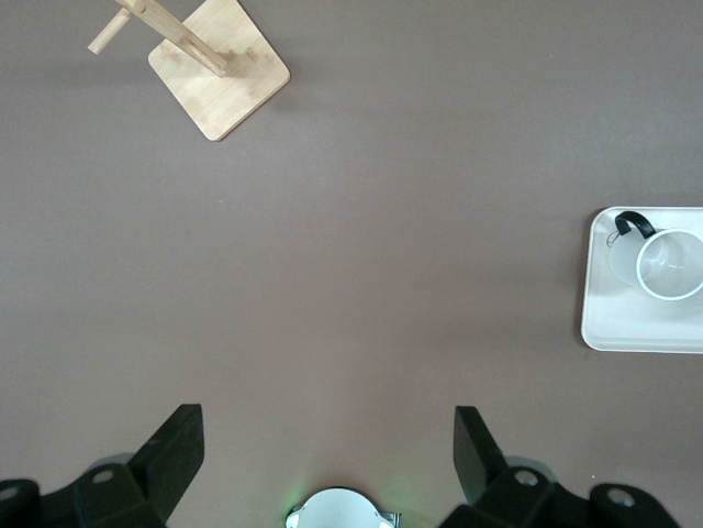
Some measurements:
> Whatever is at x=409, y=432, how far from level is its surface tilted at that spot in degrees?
0 degrees
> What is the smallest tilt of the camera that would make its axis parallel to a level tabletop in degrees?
80 degrees
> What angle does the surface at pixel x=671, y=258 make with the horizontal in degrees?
3 degrees
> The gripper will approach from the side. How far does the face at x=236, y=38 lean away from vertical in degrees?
90 degrees
